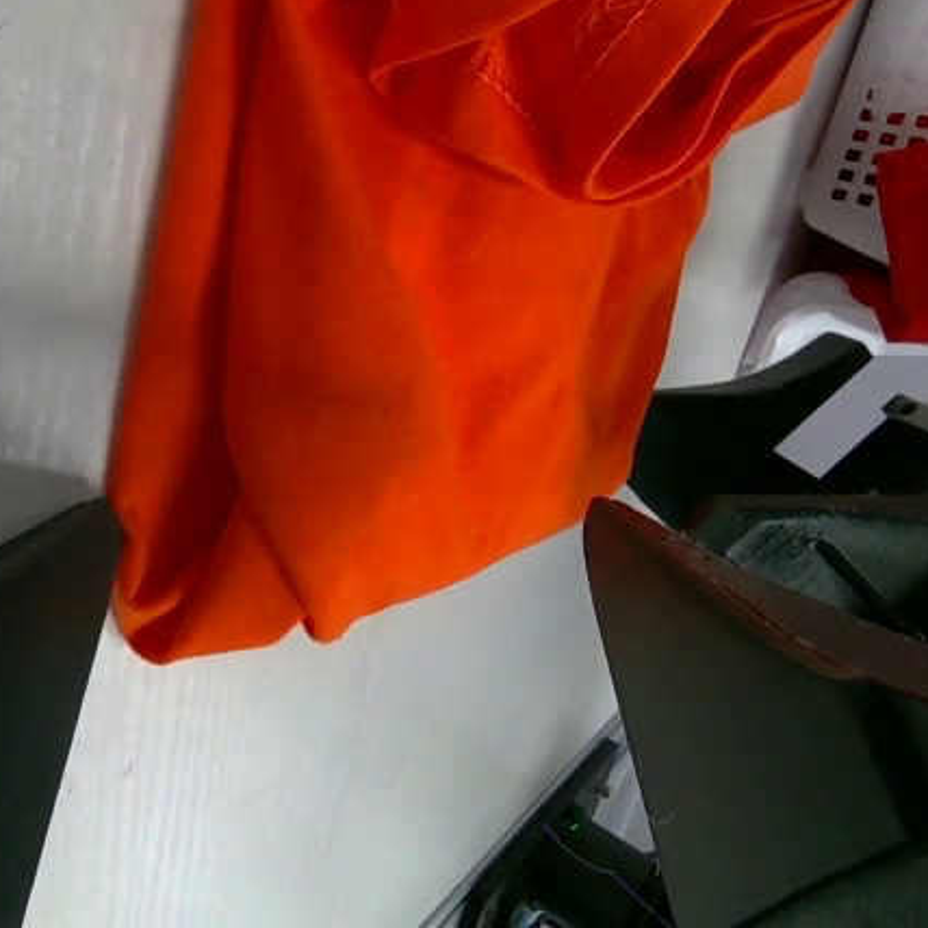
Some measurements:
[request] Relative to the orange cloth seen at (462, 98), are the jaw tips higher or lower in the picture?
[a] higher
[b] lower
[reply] b
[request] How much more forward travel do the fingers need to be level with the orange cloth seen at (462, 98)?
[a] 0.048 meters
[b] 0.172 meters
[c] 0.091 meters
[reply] a
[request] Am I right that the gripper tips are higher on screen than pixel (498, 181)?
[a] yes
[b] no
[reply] b
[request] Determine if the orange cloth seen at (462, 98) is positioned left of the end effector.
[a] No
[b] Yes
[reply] a
